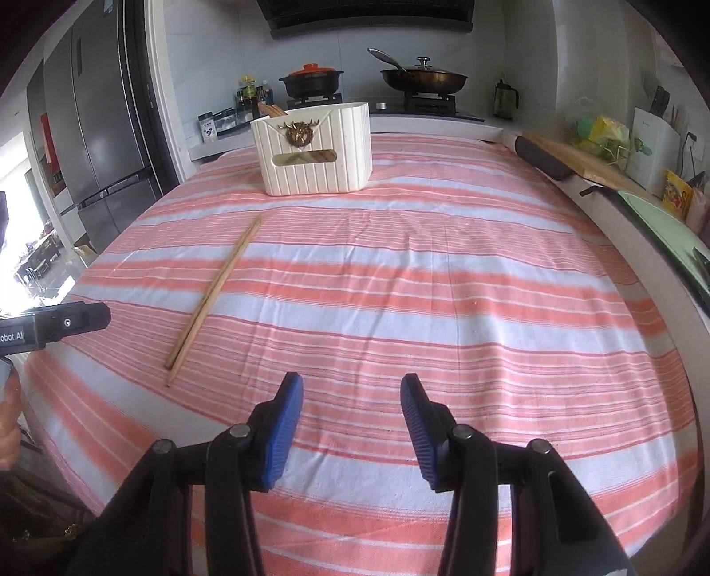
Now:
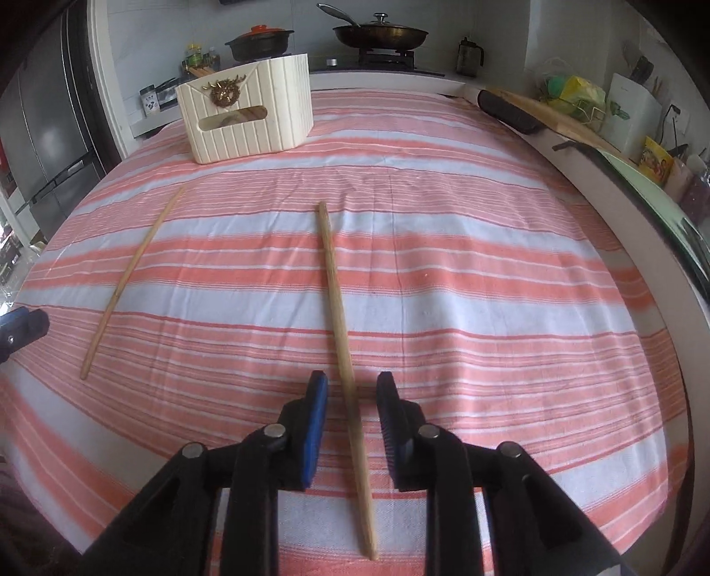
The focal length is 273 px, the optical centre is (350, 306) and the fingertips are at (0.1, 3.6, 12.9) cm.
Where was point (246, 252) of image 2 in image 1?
[329, 277]
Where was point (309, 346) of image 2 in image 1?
[386, 351]
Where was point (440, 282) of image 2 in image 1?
[486, 308]
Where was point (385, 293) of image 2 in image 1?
[444, 315]
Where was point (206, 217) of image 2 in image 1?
[287, 244]
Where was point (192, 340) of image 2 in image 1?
[284, 342]
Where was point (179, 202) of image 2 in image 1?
[257, 228]
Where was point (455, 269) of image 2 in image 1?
[497, 299]
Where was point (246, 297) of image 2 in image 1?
[332, 312]
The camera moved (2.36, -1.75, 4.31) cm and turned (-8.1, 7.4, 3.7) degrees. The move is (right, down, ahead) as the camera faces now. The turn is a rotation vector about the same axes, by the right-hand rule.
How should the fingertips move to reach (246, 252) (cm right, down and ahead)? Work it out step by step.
Match in image 1: (329, 277)
Lens distortion: too large to triangulate
Estimated depth ~ 18.4 cm
Right of the camera ~ -7.5 cm
Down from the camera ~ -3.9 cm
From the fingertips = (right, down, depth) - fingertips = (-7.5, -3.9, 18.4) - (0.1, 3.6, 12.9) = (-7.6, -7.5, 5.5) cm
Would closing now pinch that exact spot? no
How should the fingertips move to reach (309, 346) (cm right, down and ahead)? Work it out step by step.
Match in image 1: (386, 351)
Lens distortion: small
Corrected for the turn = (386, 351) rotated by (8.1, -7.4, -3.7) degrees = (352, 311)
Shift in x = 352 - 309 = 43 px
Pixels from centre = 352 - 350 = 2 px
Depth = (focal length * move right - pixels from centre * move ahead) / shift = (273 * 2.36 - 2 * 4.31) / 43 = (644.28 - 8.62) / 43 = 635.66 / 43 = 14.8 cm
Right of the camera = (x - centre x) * depth / focal length = (309 - 350) * 14.8 / 273 = -2.2 cm
Down from the camera = (y - centre y) * depth / focal length = (346 - 306) * 14.8 / 273 = 2.2 cm
From the fingertips = (right, down, depth) - fingertips = (-2.2, 2.2, 14.8) - (0.1, 3.6, 12.9) = (-2.3, -1.4, 1.9) cm
Would closing now pinch that exact spot? no
